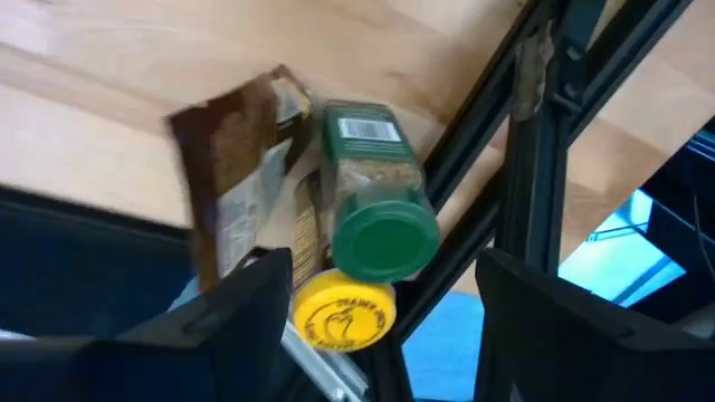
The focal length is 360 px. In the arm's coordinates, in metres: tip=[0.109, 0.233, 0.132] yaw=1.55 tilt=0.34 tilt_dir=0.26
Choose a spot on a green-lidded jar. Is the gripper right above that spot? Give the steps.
Green-lidded jar: pixel (374, 195)
Where the gripper would land: (351, 83)
Offset right in the image ≈ 0.000 m
Offset up in the image ≈ -0.006 m
Image right, in the arm's axes = (cos(yaw), sin(yaw)) = (cos(1.55), sin(1.55)) = (0.021, 1.000)
Image up, in the arm's axes = (-sin(yaw), cos(yaw)) = (-1.000, 0.021)
Move = offset right * image right + offset up * image up = 0.000 * (0.021, 1.000) + (-0.006) * (-1.000, 0.021) = (0.006, 0.000) m
New position = tip + move = (0.109, 0.233) + (0.006, 0.000) = (0.115, 0.233) m
Distance to move = sqrt(0.006^2 + 0.000^2) = 0.006 m
Lined up (within 0.02 m)? 0.006 < 0.02, so yes
